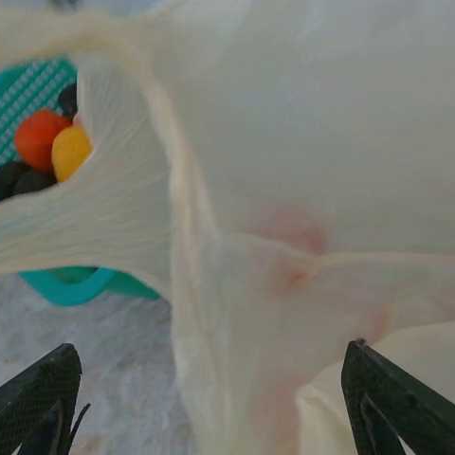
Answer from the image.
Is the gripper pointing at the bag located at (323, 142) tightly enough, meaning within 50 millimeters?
no
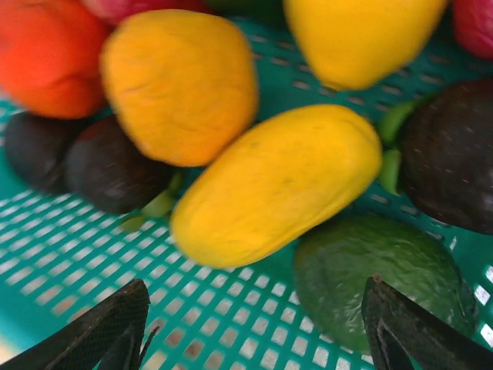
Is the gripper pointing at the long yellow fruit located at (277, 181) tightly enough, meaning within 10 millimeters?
no
